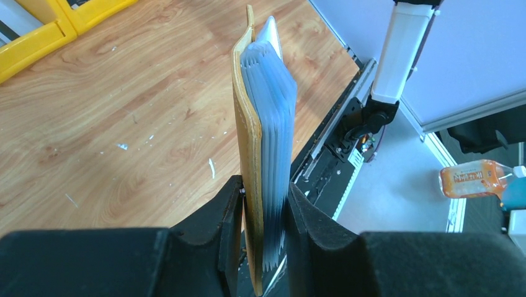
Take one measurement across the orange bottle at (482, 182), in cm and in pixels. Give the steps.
Physical span ≈ 10.3 cm
Edges: (482, 159), (482, 195)
Span in the image = 195 − 159 = 36 px
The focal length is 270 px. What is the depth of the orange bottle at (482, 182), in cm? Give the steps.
Distance = focal length × physical span / span in the image = 270 × 10.3 / 36 = 77.2 cm
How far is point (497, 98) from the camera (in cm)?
72.4
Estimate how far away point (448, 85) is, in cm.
77.6
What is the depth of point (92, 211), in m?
0.343
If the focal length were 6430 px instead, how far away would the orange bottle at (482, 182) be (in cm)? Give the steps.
Distance = focal length × physical span / span in the image = 6430 × 10.3 / 36 = 1839.7 cm
